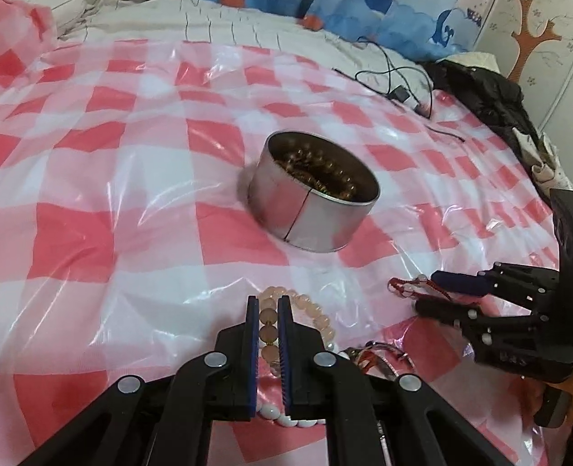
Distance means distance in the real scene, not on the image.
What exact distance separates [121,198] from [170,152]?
0.187ft

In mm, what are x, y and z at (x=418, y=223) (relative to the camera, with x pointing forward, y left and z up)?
(269, -137, 10)

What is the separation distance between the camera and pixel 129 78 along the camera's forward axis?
0.943 feet

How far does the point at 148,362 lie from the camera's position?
0.369 ft

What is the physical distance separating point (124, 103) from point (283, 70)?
0.29 meters

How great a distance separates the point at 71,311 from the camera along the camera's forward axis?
107 mm

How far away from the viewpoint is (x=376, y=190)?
0.22 meters

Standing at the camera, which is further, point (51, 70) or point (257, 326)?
point (51, 70)

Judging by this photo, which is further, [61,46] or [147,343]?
[61,46]

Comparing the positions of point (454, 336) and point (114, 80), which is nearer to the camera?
point (454, 336)

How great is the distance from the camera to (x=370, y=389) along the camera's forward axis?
6.9 centimetres

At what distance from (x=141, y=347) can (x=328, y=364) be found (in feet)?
0.30

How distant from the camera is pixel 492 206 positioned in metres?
0.36

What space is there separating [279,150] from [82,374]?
0.705 feet

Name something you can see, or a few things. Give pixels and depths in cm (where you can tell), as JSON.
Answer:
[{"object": "round metal tin", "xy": [311, 198], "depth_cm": 18.1}, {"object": "pink bead bracelet", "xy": [314, 315]}, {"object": "red-and-white checked plastic cloth", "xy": [85, 166], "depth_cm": 15.6}, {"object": "white bead string", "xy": [288, 419]}]

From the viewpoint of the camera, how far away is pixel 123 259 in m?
0.14

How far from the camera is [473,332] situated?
15.0 centimetres

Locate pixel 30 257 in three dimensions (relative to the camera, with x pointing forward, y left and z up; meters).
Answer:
(0.109, 0.145, -0.014)
